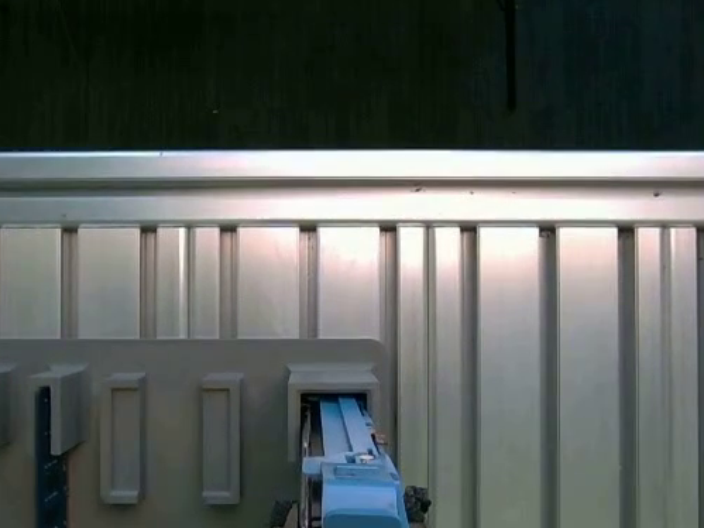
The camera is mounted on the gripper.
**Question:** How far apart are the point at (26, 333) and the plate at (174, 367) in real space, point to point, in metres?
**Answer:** Approximately 0.077m.

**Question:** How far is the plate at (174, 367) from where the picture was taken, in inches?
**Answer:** 10.2in.

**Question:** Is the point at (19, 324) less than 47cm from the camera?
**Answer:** Yes

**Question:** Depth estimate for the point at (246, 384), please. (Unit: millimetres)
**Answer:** About 259mm.

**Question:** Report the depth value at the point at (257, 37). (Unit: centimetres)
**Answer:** The camera is 110.7cm from the point at (257, 37).

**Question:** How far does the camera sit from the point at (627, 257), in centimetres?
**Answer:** Maybe 28.8cm.

